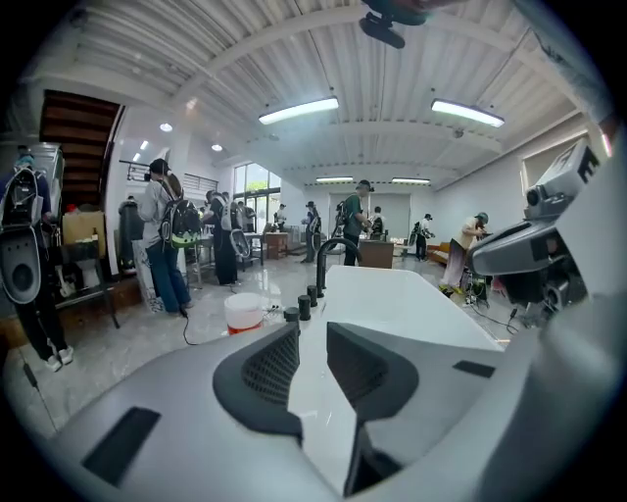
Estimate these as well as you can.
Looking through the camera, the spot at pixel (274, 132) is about 2.64 meters away.
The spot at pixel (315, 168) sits 4.56 meters from the camera.
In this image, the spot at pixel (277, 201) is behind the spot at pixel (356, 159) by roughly 1.65 meters.
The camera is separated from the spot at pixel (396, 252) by 5.29 meters.
